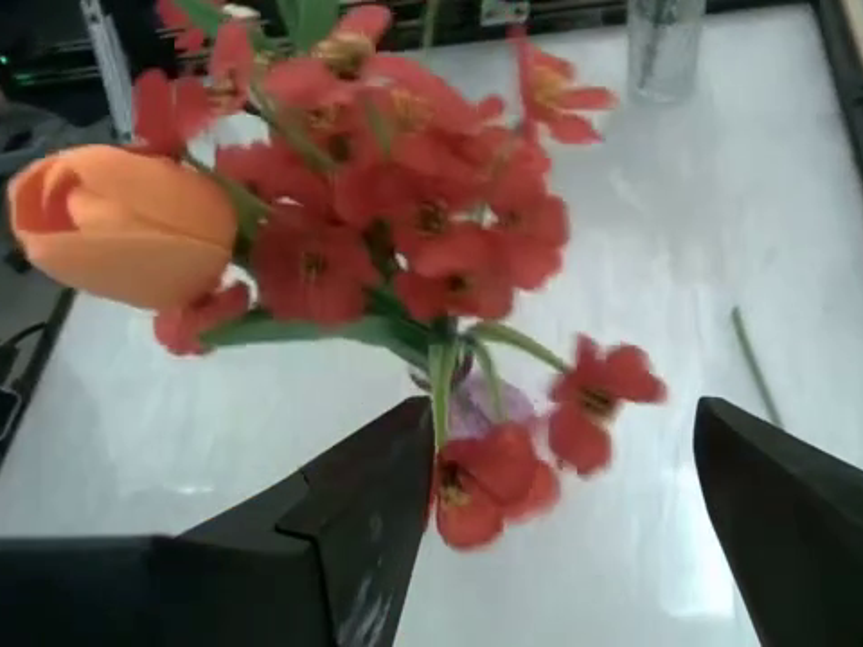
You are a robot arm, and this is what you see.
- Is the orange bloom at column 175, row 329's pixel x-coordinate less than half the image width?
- Yes.
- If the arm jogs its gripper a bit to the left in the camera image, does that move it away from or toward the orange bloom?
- Toward.
